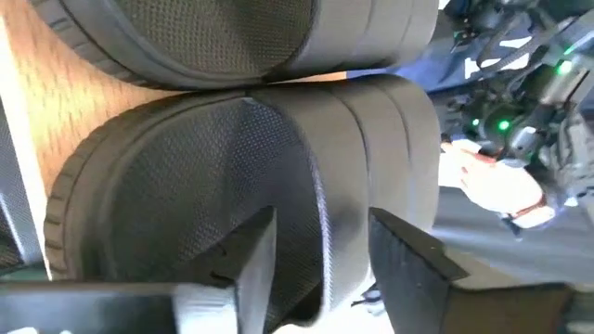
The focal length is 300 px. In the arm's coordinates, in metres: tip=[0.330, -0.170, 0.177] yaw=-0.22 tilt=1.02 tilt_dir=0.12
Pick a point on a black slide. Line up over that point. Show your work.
Black slide: pixel (174, 44)
Going straight down, the gripper lands at: (326, 222)
Error right in the image: about -0.048 m
Error up in the image: about 0.053 m
Image right, in the arm's axes = (cos(yaw), sin(yaw)) = (cos(-0.22), sin(-0.22)) = (0.976, -0.218)
Image up, in the arm's axes = (-sin(yaw), cos(yaw)) = (0.218, 0.976)
Move = error right * image right + error up * image up = -0.048 * (0.976, -0.218) + 0.053 * (0.218, 0.976) = (-0.035, 0.062) m
New position = tip + move = (0.330, -0.170) + (-0.035, 0.062) = (0.295, -0.108) m
Length of the move = sqrt((-0.035)^2 + 0.062^2) = 0.071 m
Lined up already (within 0.02 m)? 0.071 >= 0.02, so no
